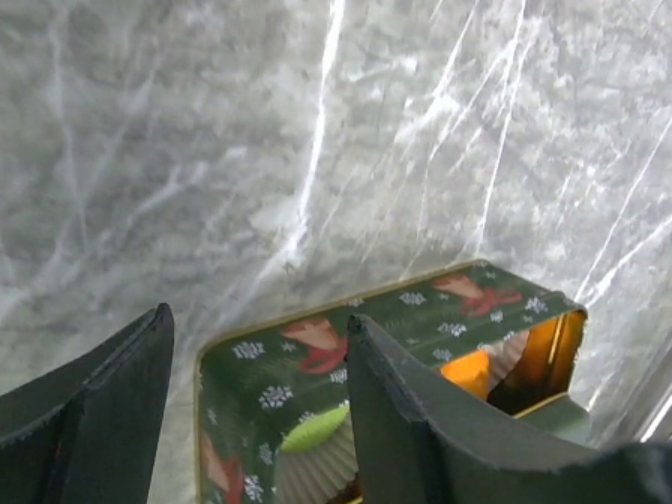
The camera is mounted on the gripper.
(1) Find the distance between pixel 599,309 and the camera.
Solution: ~41.1 cm
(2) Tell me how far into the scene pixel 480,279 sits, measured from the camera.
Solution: ~27.2 cm
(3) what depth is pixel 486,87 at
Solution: ~26.0 cm
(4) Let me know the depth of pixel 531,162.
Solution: ~30.1 cm
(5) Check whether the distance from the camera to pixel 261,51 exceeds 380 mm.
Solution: no
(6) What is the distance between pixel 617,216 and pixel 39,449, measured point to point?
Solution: ~37.7 cm
